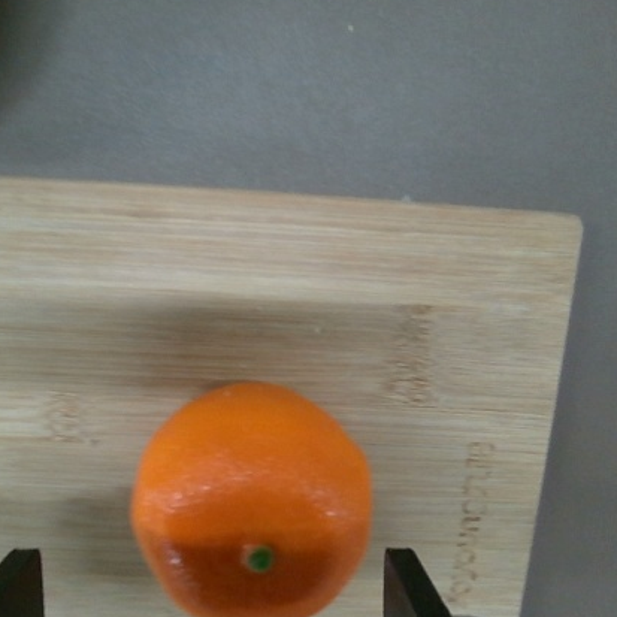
narrower than 3 cm, the orange at (251, 508)? Answer in JSON. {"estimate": false}
What's the camera's distance to the cutting board at (78, 307) (cm)? Answer in JSON. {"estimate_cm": 19.9}
